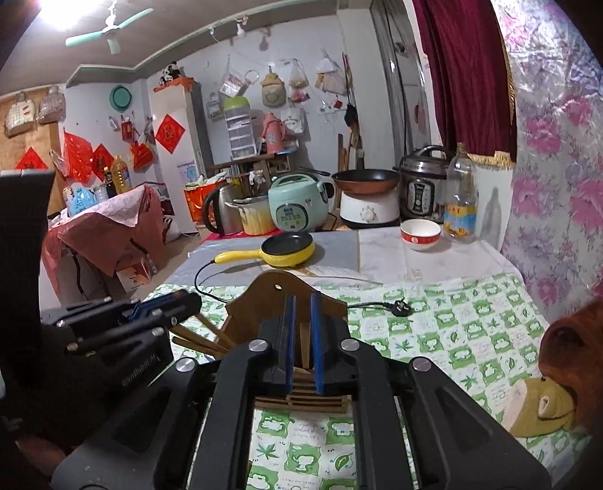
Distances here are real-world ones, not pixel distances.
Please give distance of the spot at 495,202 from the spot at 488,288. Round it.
15 in

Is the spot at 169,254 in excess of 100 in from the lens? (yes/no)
no

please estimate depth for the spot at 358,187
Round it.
29 in

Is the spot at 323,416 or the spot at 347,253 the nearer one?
the spot at 323,416

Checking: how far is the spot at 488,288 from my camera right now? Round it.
15 in

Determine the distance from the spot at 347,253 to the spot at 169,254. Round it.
83 in

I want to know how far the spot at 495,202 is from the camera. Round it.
22 in

